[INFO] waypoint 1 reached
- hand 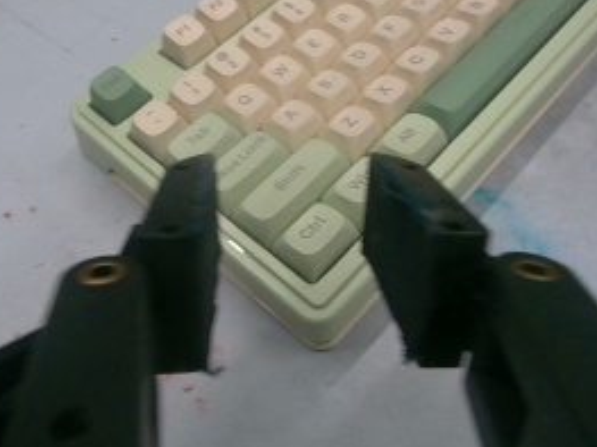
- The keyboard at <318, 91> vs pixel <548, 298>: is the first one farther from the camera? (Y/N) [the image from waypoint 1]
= Y
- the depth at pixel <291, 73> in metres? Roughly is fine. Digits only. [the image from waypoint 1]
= 0.19
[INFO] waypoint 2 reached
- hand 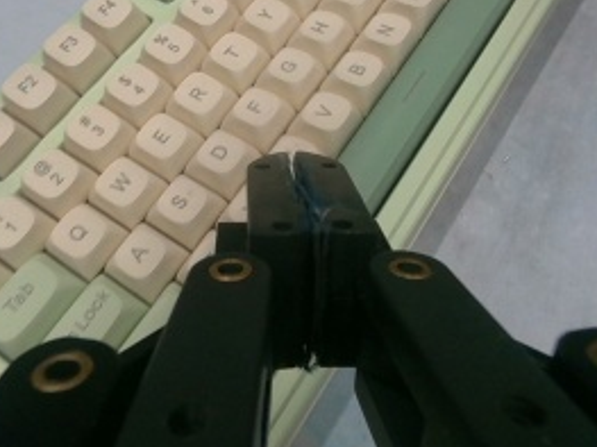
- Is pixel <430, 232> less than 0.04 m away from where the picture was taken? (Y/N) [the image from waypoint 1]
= N
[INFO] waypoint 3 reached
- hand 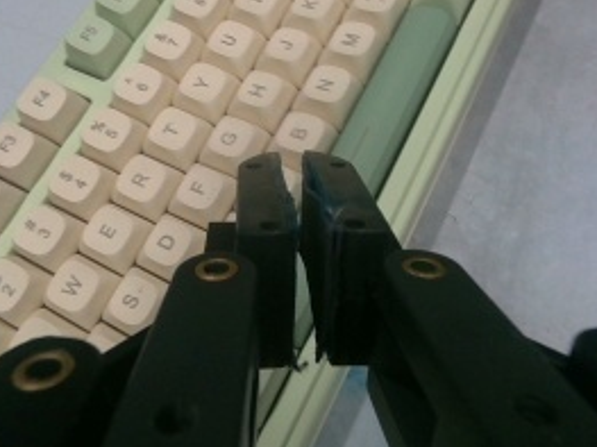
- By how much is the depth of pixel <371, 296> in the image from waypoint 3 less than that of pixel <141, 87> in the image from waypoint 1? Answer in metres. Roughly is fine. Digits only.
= 0.11
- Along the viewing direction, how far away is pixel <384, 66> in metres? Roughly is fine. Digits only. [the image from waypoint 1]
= 0.19
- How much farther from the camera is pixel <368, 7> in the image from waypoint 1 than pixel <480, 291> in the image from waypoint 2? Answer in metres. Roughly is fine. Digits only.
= 0.05
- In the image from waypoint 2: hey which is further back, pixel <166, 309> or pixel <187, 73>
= pixel <187, 73>
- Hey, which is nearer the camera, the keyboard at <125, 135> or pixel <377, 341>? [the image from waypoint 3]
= pixel <377, 341>
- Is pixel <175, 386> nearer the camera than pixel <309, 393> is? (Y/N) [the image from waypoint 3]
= Y
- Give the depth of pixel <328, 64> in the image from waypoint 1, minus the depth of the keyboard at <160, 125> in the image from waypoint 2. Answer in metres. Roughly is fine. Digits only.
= 0.04
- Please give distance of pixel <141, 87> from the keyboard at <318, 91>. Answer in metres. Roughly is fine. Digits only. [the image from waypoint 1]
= 0.07
